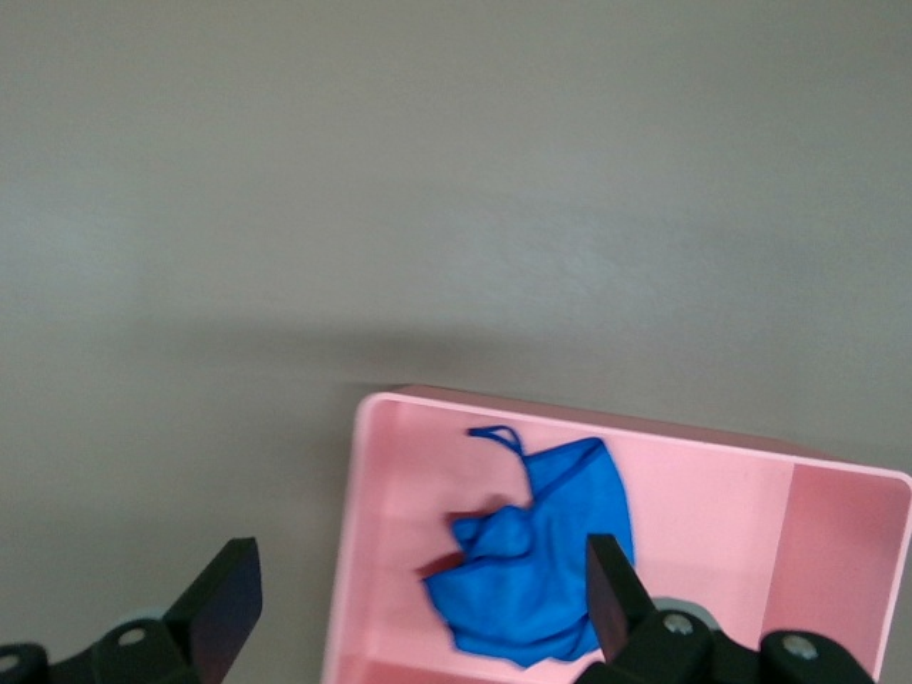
> Tell me the sideways distance I'd have to cover to line up with the pink bin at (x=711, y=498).
1: 0.205 m left 2: 0.205 m right
2
> Relative to my fingertips, how far to the side is the blue wad?
1: 0.075 m right 2: 0.075 m left
1
> Approach-axis distance from fingertips to the blue wad, please.
1: 0.021 m 2: 0.210 m 3: 0.045 m 4: 0.098 m
2
> How far must you still advance to be level with the pink bin?
1: 0.686 m 2: 0.408 m 3: 0.144 m 4: 0.242 m
4
> wrist camera: gripper needs up or down to point at the blue wad?
1: down 2: up
1
